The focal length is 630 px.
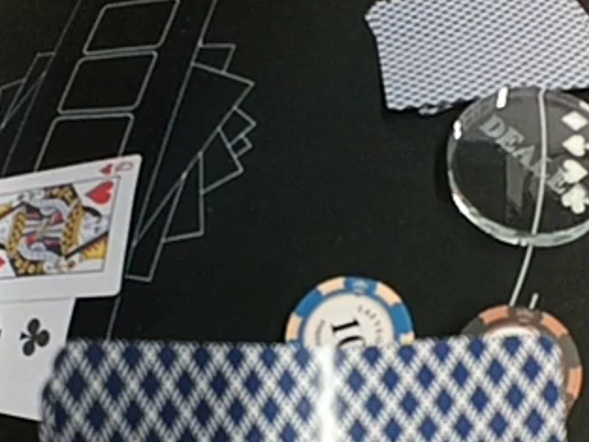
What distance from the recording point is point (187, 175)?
0.25 m

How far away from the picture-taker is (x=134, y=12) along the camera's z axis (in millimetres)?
304

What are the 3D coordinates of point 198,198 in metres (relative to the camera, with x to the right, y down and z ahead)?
(-0.037, -0.009, 0.241)

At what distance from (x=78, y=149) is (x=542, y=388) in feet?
0.81

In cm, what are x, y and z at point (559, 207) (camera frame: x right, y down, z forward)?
(8.8, -0.6, 19.8)

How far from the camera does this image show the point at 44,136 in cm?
28.2

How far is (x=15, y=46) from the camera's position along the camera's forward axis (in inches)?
12.68

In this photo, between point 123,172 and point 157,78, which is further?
point 157,78

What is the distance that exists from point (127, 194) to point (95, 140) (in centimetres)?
3.8

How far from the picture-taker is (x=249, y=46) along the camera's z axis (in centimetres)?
27.0

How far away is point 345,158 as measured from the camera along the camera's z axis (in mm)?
231

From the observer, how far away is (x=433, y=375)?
0.211ft

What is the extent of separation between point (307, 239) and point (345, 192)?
0.02 metres

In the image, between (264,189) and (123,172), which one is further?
(123,172)

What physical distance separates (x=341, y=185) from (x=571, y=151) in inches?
3.24

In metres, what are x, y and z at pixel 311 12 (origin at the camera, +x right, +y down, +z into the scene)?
(0.007, -0.092, 0.270)

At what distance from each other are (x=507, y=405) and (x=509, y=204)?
14.9 centimetres

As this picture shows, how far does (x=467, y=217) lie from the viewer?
0.21m

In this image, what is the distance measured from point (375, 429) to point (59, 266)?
210mm

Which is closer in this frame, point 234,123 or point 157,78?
point 234,123

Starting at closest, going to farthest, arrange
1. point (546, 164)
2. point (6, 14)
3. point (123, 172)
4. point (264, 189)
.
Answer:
1. point (546, 164)
2. point (264, 189)
3. point (123, 172)
4. point (6, 14)

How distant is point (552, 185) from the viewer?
20.1 centimetres

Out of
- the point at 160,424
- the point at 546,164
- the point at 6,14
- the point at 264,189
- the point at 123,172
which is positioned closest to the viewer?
the point at 160,424
